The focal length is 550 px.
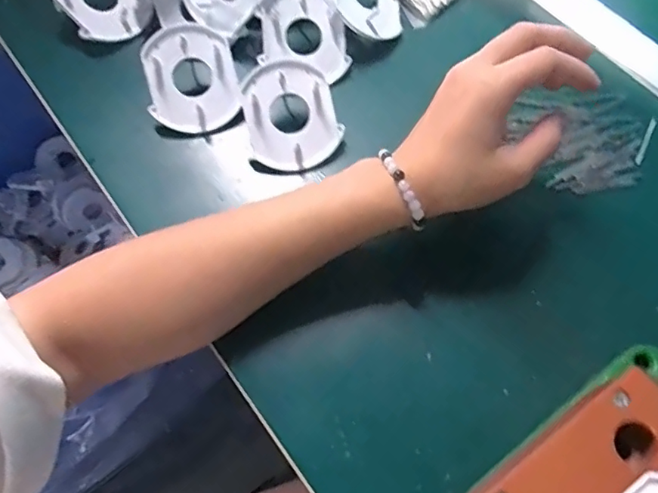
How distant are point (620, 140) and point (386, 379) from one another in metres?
0.230

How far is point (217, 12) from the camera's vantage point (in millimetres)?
399

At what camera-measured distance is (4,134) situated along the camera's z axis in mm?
706

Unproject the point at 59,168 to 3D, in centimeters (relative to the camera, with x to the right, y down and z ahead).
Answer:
(-37.5, -10.8, 76.9)

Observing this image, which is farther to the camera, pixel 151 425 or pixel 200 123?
pixel 151 425

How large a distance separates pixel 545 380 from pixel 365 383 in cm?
10.0

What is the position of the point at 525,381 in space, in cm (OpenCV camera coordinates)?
(10.7, 7.4, 29.8)

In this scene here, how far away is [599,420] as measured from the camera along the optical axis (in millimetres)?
222

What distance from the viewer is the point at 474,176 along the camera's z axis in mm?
275

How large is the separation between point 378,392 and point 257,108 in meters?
0.191

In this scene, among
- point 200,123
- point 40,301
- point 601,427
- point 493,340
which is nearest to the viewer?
point 601,427

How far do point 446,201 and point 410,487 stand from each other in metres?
0.146

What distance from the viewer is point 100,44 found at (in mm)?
404

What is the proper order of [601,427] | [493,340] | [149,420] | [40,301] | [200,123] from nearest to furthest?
[601,427], [40,301], [493,340], [200,123], [149,420]

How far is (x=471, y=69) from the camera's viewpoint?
0.275 metres

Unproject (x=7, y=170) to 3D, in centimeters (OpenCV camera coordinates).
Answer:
(-42.6, -10.1, 73.6)

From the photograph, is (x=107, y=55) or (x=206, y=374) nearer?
(x=107, y=55)

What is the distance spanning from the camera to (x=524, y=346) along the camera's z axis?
307 mm

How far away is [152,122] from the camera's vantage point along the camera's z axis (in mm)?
372

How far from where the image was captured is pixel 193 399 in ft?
1.784

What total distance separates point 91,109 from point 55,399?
21.7 centimetres

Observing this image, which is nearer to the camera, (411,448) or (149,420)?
(411,448)

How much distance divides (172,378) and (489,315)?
32.1 centimetres
